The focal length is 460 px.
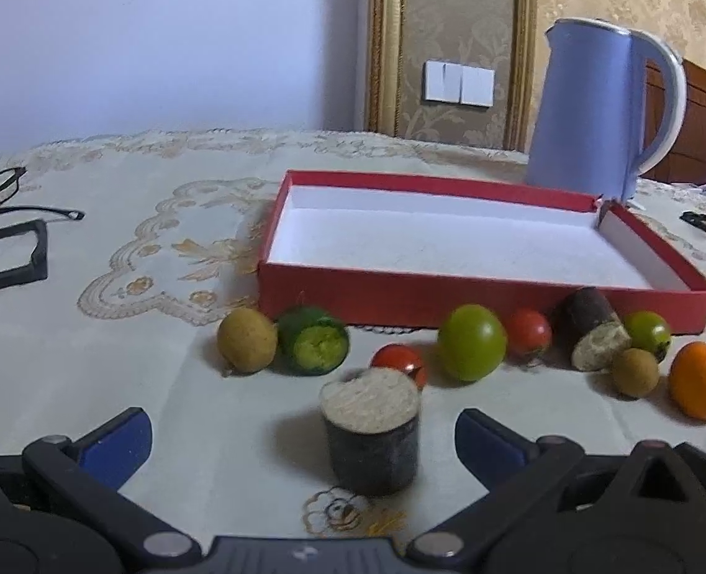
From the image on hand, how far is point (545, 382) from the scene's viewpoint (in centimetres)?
21.5

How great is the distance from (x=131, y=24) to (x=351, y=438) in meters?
1.042

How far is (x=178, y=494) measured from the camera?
143 mm

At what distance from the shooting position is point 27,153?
617mm

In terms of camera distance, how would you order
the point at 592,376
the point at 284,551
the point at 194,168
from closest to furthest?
the point at 284,551
the point at 592,376
the point at 194,168

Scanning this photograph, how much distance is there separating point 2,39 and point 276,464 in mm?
1163

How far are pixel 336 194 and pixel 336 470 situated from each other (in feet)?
0.921

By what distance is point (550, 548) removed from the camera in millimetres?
56

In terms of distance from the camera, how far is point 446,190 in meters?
0.403

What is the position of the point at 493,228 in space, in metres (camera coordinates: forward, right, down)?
(0.391, 0.124, -0.051)

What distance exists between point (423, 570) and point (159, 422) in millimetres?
147

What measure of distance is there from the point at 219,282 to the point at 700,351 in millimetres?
281

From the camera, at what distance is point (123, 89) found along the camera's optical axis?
2.896 ft

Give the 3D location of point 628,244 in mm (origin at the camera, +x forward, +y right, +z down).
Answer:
(371, 254, -40)

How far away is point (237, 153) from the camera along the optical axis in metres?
0.572

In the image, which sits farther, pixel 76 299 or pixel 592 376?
pixel 76 299

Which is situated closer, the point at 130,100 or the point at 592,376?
the point at 592,376

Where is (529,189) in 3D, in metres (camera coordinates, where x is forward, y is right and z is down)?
(0.408, 0.168, -0.092)

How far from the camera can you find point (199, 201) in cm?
41.2

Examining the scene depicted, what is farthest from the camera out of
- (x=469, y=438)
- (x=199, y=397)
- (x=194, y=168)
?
(x=194, y=168)

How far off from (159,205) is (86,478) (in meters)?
0.368

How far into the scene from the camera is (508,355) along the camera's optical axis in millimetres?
232
